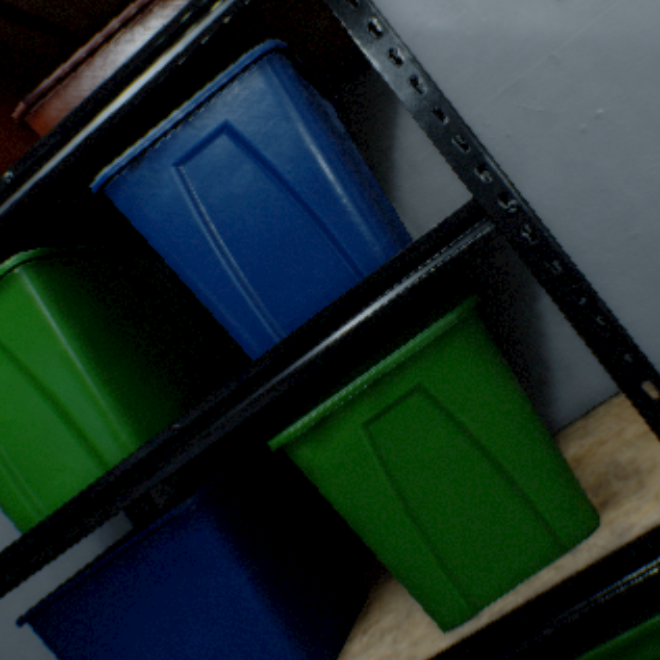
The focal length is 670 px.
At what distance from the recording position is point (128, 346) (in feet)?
3.97

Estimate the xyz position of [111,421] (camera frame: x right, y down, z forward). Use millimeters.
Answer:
(-347, 139, 1112)

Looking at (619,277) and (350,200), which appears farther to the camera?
(619,277)

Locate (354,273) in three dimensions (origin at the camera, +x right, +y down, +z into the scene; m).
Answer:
(0.04, -0.09, 0.97)

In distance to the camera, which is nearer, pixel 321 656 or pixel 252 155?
pixel 252 155

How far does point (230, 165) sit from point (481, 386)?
484 mm

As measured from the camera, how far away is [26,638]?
1967mm

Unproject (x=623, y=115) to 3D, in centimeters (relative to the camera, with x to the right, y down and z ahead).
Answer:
(62, -45, 133)

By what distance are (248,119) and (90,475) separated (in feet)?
2.06

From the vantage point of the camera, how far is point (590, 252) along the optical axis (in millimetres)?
1393

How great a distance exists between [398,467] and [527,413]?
0.20 meters

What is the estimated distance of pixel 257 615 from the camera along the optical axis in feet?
3.70

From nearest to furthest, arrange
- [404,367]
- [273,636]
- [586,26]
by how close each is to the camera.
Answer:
[404,367] → [273,636] → [586,26]

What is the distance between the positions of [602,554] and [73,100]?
1.03 meters

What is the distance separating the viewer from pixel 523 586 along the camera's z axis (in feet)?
3.17

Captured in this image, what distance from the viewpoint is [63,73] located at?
1051mm

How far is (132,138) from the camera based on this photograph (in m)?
1.18

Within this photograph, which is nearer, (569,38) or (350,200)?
(350,200)

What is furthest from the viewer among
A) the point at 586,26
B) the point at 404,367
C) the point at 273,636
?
the point at 586,26

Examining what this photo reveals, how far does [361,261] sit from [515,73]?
71 centimetres

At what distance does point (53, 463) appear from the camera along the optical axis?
1146 millimetres

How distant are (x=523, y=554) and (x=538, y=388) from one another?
0.57m

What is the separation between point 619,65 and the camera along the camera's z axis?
1.31 meters
